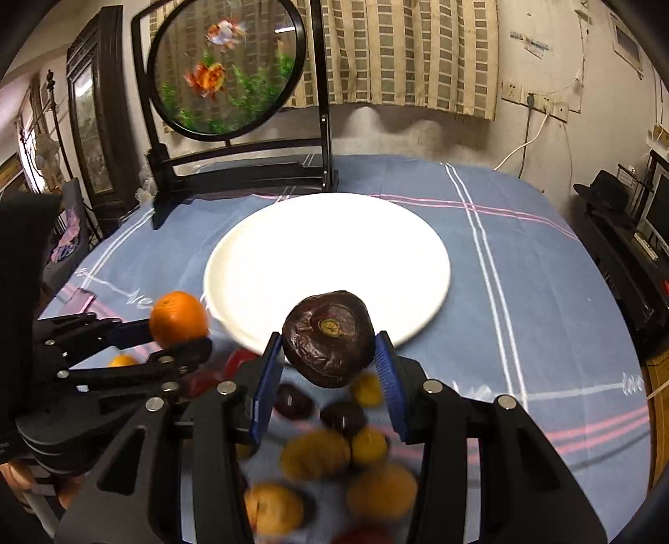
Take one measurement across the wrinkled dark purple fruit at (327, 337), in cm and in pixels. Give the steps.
Physical size ≈ 4.4 cm
Opposite edges: (319, 294), (338, 387)
Size in pixels = √((338 − 319)² + (387 − 294)²) = 95 px
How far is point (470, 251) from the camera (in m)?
0.279
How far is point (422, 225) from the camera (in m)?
0.287
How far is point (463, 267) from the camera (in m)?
0.264
